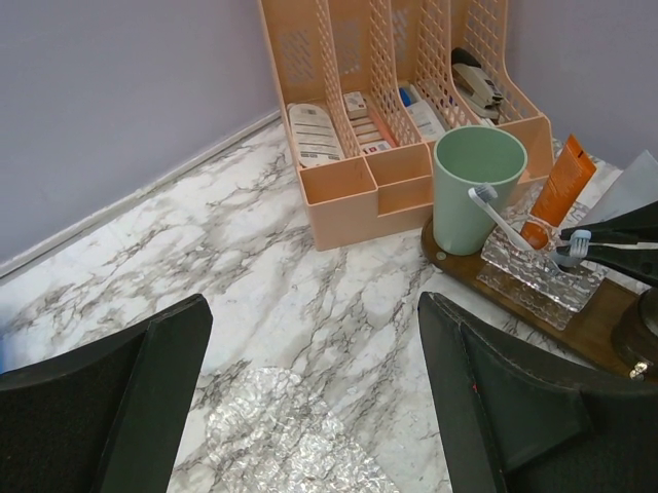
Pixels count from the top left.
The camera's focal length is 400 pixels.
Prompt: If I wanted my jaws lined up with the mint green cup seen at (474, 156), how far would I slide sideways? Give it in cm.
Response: Approximately 16.1 cm to the right.

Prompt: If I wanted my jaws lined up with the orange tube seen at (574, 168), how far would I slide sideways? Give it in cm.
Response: Approximately 21.8 cm to the right.

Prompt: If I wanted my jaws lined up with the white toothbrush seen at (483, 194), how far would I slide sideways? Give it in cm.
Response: Approximately 12.9 cm to the right.

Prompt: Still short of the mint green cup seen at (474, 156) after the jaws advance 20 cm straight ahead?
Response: Yes

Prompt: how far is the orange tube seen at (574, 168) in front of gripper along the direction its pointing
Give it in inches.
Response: About 7.6 in.

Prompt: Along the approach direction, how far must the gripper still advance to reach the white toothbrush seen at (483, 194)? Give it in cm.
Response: 15.9 cm or so.

